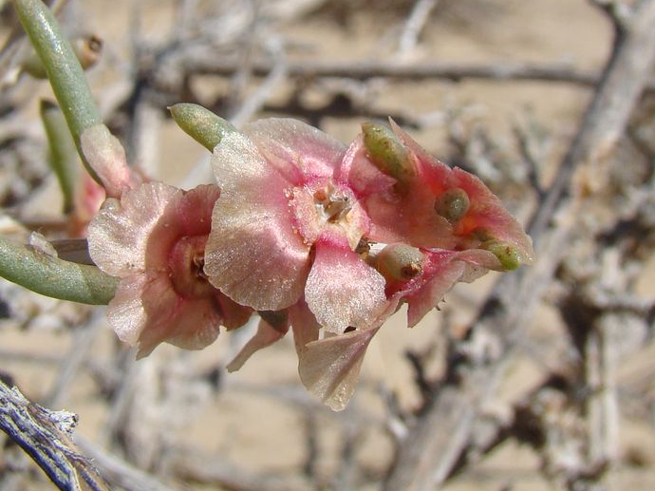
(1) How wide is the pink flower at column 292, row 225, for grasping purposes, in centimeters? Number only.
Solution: 1.1
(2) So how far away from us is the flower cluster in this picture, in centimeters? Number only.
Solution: 6.9
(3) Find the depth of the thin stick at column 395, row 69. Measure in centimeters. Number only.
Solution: 15.4
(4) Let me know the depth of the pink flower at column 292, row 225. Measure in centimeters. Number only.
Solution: 6.9
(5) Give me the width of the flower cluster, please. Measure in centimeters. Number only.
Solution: 1.6
